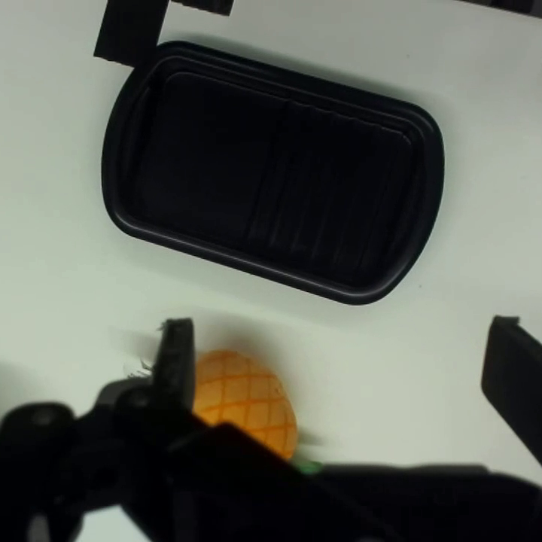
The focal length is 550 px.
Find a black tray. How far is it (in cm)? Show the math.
Position in the image: (273, 166)
Opposite edges: (107, 127), (434, 219)
Apparent span = √((434 − 107)² + (219 − 127)²) = 340 px
True span ≈ 26.1 cm
Distance = focal length × true span ÷ apparent span = 550 × 26.1 ÷ 340 = 42.2 cm
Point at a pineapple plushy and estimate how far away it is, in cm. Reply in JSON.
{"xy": [239, 392], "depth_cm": 39.2}
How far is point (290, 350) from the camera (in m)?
0.46
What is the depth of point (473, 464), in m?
0.44
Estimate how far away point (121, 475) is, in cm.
11.5
